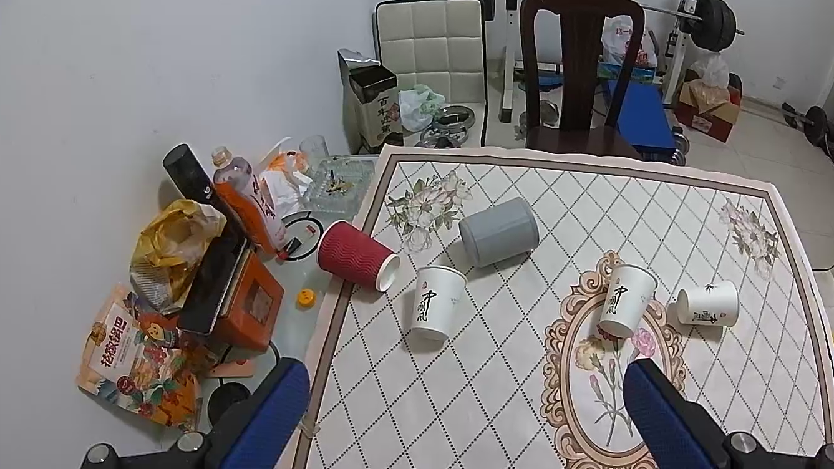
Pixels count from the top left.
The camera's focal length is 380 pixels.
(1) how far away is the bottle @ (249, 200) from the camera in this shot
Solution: approximately 21 in
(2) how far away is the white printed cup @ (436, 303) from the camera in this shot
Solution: approximately 20 in
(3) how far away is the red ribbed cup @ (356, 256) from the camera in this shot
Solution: approximately 22 in
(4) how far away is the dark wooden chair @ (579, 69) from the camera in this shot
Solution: approximately 46 in
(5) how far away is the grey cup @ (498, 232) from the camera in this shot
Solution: approximately 22 in
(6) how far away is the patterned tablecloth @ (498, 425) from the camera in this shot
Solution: approximately 18 in
